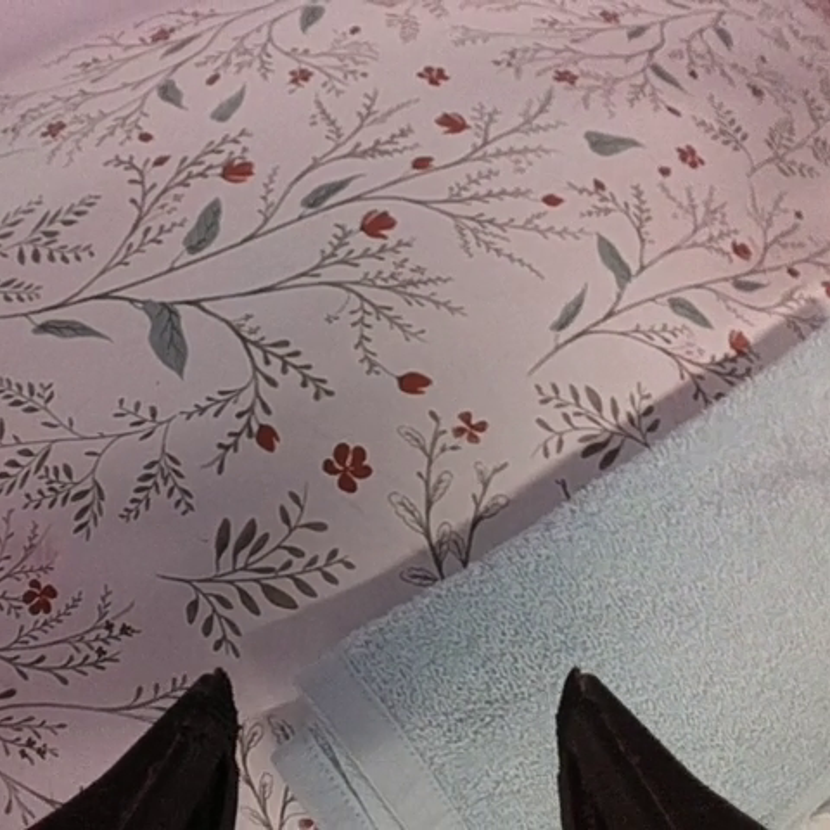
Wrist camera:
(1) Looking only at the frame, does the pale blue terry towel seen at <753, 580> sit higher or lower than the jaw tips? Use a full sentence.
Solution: In the frame, the pale blue terry towel seen at <753, 580> appears higher than the jaw tips.
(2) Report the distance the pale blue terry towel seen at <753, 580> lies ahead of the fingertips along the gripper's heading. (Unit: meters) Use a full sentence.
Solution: The fingertips would come level with the pale blue terry towel seen at <753, 580> after a forward move of 0.08 meters.
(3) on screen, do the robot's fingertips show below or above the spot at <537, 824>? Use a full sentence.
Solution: In the image, the robot's fingertips are above the spot at <537, 824>.
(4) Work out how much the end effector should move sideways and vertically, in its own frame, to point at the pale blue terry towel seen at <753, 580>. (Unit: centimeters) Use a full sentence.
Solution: To line the gripper up with the pale blue terry towel seen at <753, 580> in its own frame, it should move 13 centimeters to the right and 5 centimeters down.
